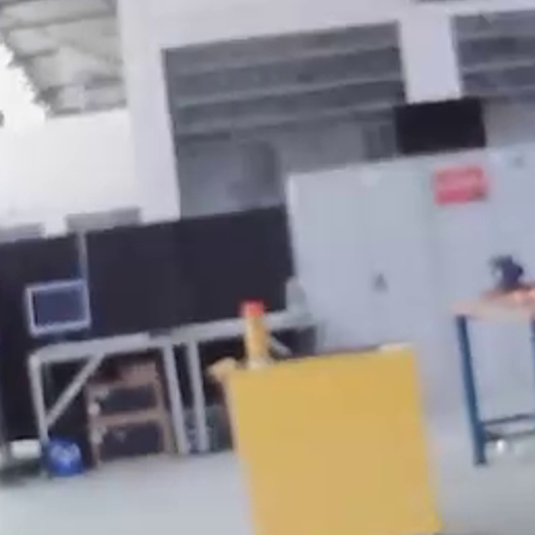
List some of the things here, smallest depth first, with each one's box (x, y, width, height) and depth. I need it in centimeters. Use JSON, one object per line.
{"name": "cardboard box", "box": [89, 413, 85, 51], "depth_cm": 708.0}
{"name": "red sign", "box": [433, 166, 56, 39], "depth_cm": 718.4}
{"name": "computer monitor", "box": [25, 280, 66, 56], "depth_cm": 732.1}
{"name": "black television", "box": [394, 97, 93, 59], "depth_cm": 734.7}

